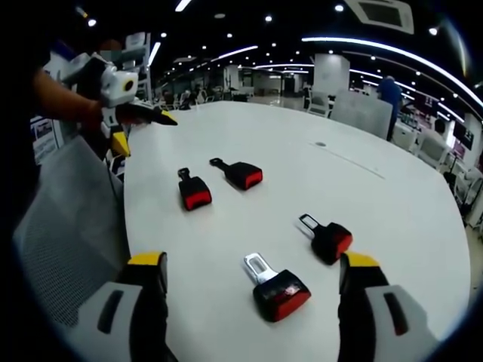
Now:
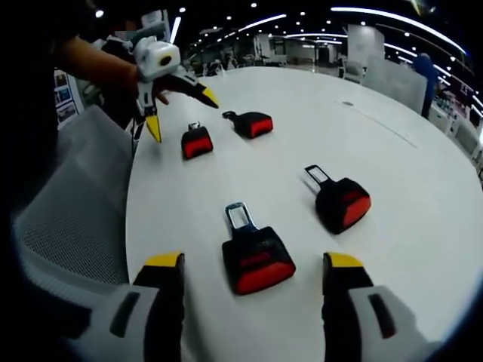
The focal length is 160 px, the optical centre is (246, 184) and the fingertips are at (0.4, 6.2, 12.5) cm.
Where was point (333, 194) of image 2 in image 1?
[324, 237]
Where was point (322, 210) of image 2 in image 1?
[318, 250]
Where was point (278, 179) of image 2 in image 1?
[278, 228]
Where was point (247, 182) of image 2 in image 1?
[252, 233]
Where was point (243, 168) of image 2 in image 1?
[245, 220]
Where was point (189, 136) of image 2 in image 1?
[186, 188]
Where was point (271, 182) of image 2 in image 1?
[272, 232]
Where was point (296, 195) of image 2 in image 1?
[295, 241]
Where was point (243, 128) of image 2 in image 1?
[236, 179]
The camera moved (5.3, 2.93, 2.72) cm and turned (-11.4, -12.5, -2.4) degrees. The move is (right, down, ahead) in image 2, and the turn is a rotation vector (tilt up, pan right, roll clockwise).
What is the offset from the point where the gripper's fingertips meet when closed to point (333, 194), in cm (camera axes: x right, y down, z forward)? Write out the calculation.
Same point in image 1: (324, 237)
Lens distortion: too large to triangulate
Estimated depth ≈ 13.2 cm
Right of the camera ≈ 8.0 cm
Down from the camera ≈ 0.9 cm
Offset = (right, down, depth) - fingertips = (8.0, 0.9, 13.2) - (0.4, 6.2, 12.5) = (7.6, -5.3, 0.7) cm
Between the fingers? no
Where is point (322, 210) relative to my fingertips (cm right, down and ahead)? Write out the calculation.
Same point in image 1: (318, 250)
Lens distortion: too large to triangulate
Estimated depth ≈ 13.9 cm
Right of the camera ≈ 7.2 cm
Down from the camera ≈ 2.4 cm
Offset = (right, down, depth) - fingertips = (7.2, 2.4, 13.9) - (0.4, 6.2, 12.5) = (6.8, -3.8, 1.4) cm
Between the fingers? no
